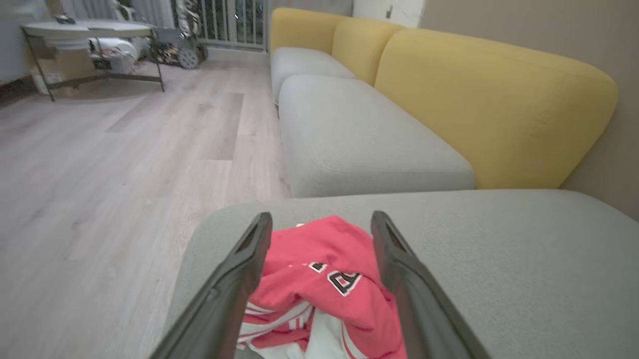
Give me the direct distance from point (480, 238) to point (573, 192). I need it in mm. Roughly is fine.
538 millimetres

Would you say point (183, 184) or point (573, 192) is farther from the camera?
Point (183, 184)

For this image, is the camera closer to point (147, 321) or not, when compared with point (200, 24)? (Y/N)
Y

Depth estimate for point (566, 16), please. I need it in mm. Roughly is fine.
818 millimetres

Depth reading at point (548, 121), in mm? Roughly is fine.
668 millimetres

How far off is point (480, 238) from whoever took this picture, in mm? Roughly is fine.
489 millimetres

